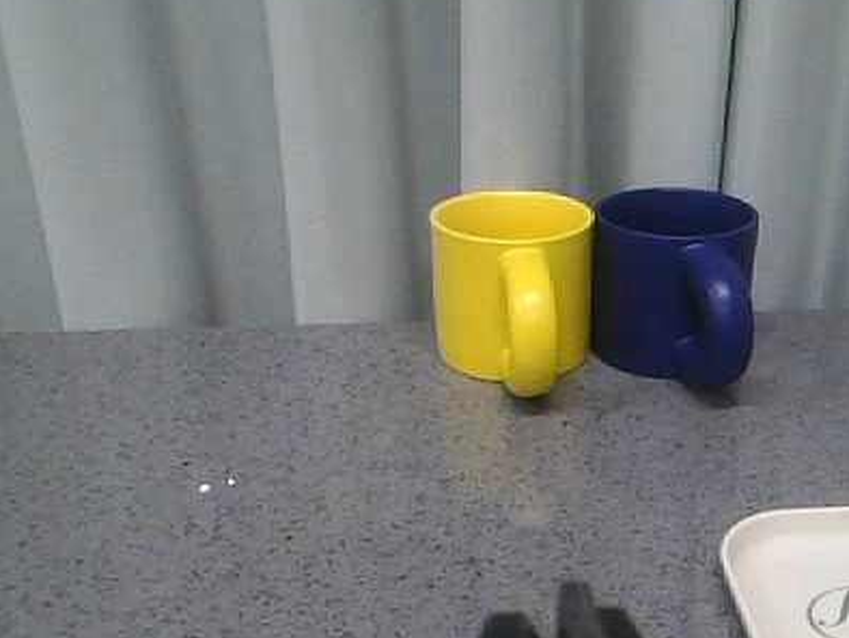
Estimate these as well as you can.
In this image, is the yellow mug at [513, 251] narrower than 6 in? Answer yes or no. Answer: yes
